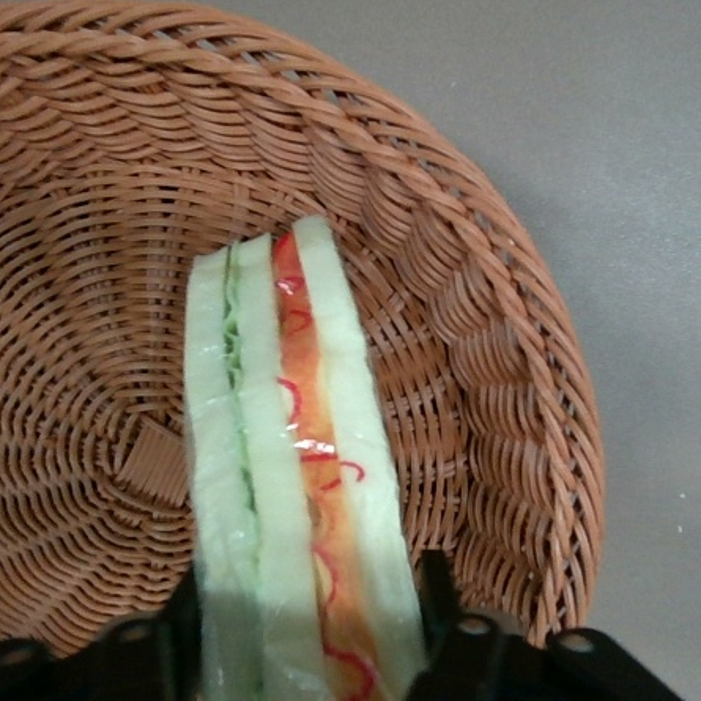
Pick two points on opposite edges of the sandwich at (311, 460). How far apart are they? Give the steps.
Actual size ≈ 5.1 cm
Edges: (190, 468), (391, 456)
Size in the image = sqrt((391 - 190)^2 + (468 - 456)^2) = 201 px
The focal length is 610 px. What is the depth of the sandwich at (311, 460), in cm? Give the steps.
Depth = focal length * actual size / size in the image = 610 * 5.1 / 201 = 15.5 cm
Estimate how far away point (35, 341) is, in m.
0.216
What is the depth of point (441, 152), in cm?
16.2
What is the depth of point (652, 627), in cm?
24.2
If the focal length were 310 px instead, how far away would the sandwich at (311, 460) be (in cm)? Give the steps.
Depth = focal length * actual size / size in the image = 310 * 5.1 / 201 = 7.9 cm
